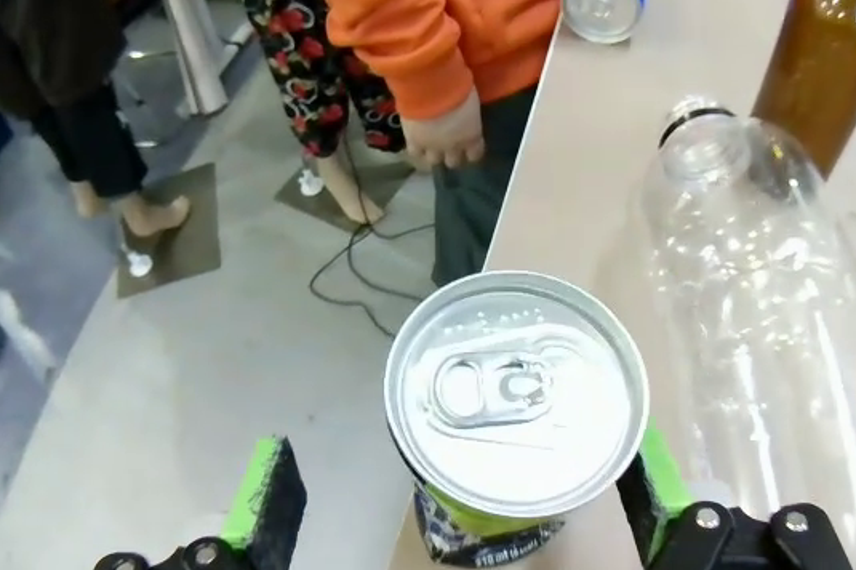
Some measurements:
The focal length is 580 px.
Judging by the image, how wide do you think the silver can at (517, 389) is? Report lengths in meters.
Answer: about 0.051 meters
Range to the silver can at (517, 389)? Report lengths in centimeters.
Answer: about 10.9 centimeters
